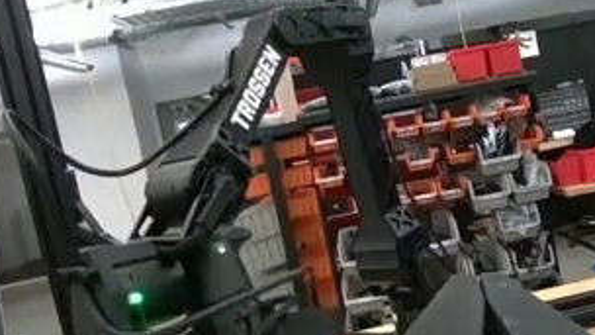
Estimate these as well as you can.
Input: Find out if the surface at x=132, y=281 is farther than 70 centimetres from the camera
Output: No.
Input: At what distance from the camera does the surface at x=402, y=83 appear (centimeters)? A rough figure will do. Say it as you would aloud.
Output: Two hundred thirty-two centimetres.
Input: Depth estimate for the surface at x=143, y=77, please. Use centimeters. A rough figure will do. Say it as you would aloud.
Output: Five hundred twenty-eight centimetres.
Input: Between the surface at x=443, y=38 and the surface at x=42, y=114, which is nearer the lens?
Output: The surface at x=42, y=114.
